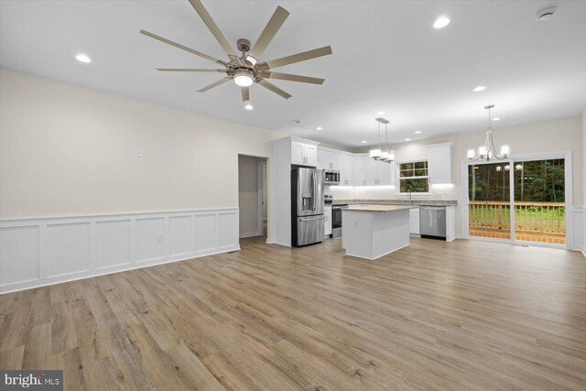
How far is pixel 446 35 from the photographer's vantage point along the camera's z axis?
2.53 metres

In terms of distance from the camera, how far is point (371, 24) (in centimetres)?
238

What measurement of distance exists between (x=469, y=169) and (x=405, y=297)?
560 centimetres

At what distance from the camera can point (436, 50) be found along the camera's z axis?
2816mm

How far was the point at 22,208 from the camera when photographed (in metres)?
3.32

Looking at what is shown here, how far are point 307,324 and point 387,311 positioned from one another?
905 millimetres

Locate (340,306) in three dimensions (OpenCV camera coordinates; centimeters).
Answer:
(53, 124, 272)

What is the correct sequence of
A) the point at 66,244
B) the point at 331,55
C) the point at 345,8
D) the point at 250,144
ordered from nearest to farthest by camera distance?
1. the point at 345,8
2. the point at 331,55
3. the point at 66,244
4. the point at 250,144

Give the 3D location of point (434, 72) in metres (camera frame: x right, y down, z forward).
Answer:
(1.93, -1.67, 3.33)

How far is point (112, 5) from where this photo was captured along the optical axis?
2154mm

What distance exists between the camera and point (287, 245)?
600 centimetres

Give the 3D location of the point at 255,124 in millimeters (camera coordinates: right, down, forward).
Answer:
(-891, -1694, 5863)

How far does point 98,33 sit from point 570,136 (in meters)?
8.61

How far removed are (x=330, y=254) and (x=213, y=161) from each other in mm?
3165

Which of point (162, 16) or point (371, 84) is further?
point (371, 84)

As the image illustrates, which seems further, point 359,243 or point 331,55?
point 359,243

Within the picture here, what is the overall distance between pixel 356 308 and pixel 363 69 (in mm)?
2977

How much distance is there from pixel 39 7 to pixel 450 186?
8.42 m

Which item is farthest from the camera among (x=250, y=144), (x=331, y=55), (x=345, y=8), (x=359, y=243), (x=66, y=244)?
(x=250, y=144)

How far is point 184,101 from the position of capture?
4.37 meters

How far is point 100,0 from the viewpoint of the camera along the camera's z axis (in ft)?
6.85

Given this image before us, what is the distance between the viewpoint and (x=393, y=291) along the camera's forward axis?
10.2 feet

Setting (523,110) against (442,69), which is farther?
(523,110)
